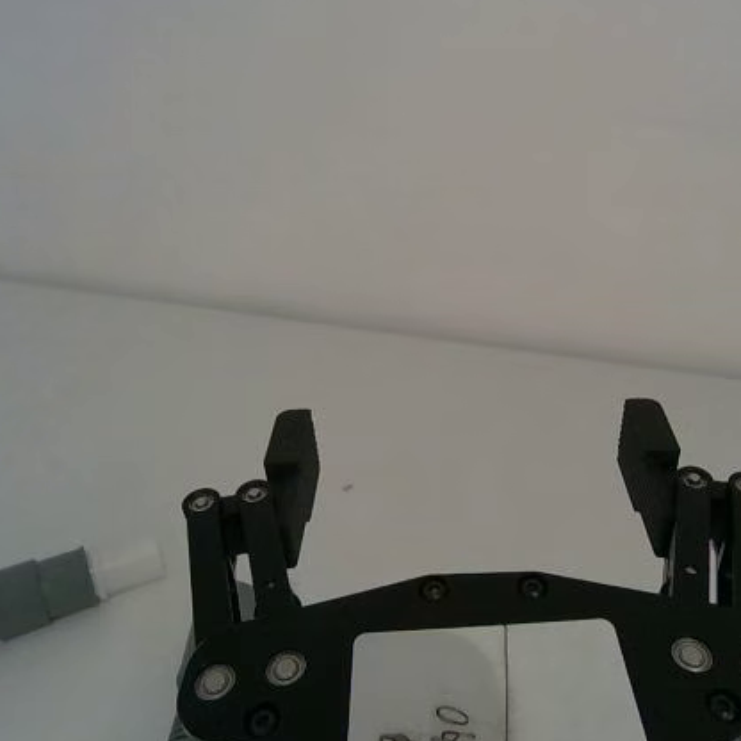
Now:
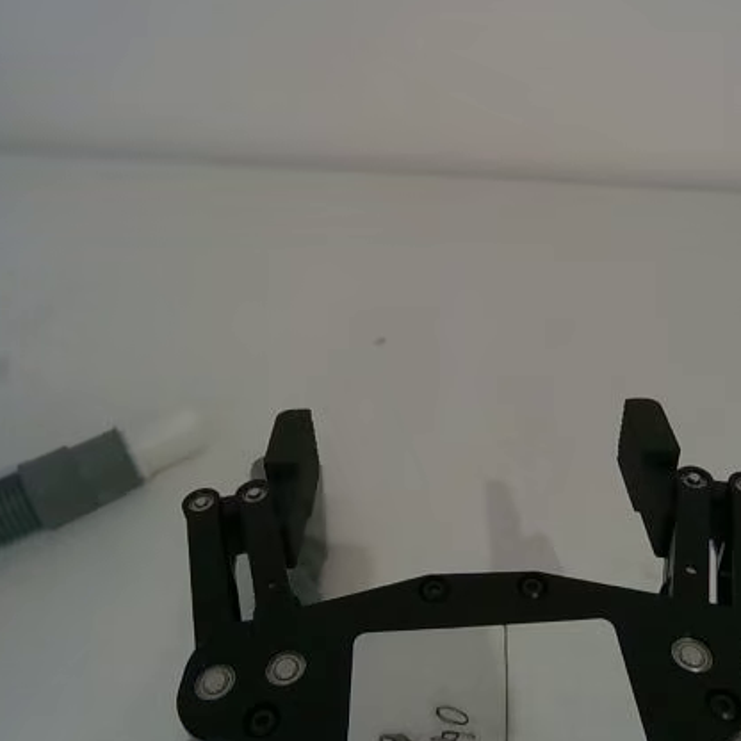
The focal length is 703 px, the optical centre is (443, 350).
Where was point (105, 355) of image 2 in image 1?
[93, 478]
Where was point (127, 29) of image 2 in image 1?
[168, 195]
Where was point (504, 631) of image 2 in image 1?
on the gripper
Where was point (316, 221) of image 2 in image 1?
[309, 372]
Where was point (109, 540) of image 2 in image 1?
[54, 656]
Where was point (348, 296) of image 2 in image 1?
[325, 443]
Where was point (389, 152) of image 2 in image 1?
[385, 315]
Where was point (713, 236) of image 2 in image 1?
[676, 413]
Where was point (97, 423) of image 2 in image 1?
[71, 541]
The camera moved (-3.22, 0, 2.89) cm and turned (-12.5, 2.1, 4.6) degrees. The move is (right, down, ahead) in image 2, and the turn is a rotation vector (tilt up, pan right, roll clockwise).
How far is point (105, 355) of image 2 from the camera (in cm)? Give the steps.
Match in image 1: (93, 478)
Lens distortion: small
Corrected for the turn = (93, 478) rotated by (12.5, -2.1, -4.6) degrees = (73, 353)
Shift in x = 73 − 105 = -32 px
Pixels from centre = 73 − 443 = -370 px
Depth = (focal length × move right − pixels from centre × move ahead) ÷ shift = (703 × (-3.22) − (-370) × 2.89) ÷ (-32) = (-2263.66 − (-1069.3)) ÷ (-32) = -1194.36 ÷ (-32) = 37.3 cm
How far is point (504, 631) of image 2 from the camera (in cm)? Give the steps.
Match in image 1: it moves with the camera, so can't triangulate
Estimated depth ≈ 10.5 cm
